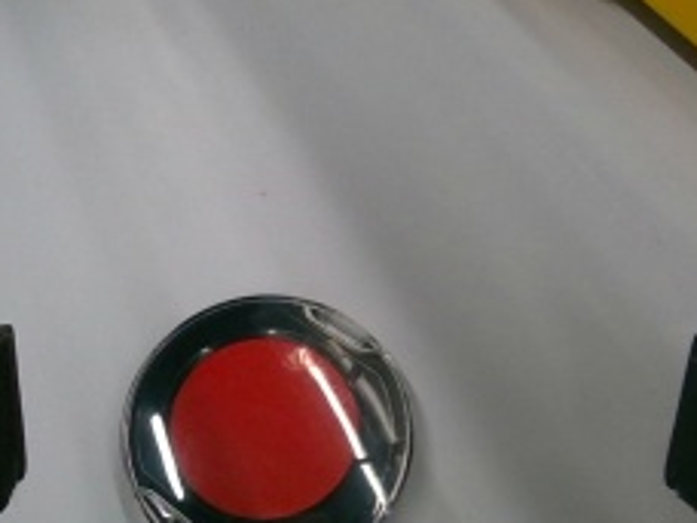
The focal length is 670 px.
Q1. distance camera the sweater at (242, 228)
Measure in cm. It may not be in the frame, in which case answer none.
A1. none

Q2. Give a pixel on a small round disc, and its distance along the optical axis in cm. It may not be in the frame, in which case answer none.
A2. (270, 432), 14.1 cm

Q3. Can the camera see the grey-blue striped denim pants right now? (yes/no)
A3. no

